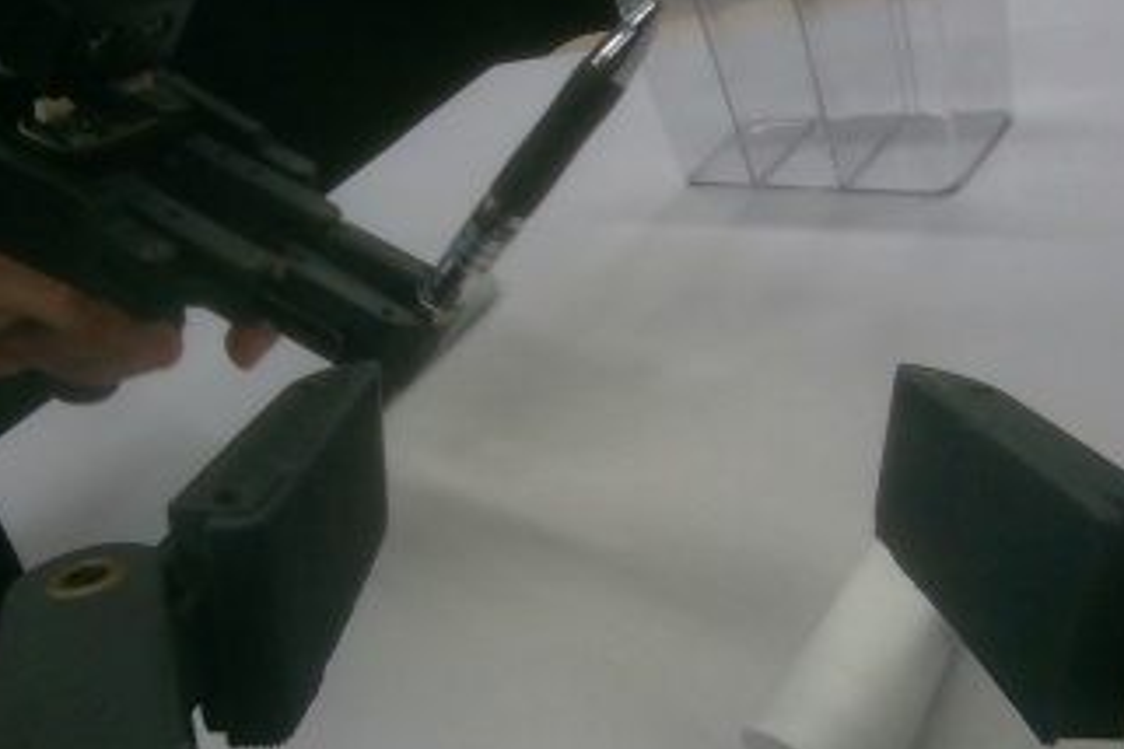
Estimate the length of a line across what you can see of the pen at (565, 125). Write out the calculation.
True size ~ 9.3 cm
Edges: (427, 310), (656, 5)
Size in pixels = sqrt((656 - 427)**2 + (310 - 5)**2) = 381 px
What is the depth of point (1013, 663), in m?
0.08
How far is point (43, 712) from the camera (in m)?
0.05
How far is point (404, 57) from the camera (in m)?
1.39
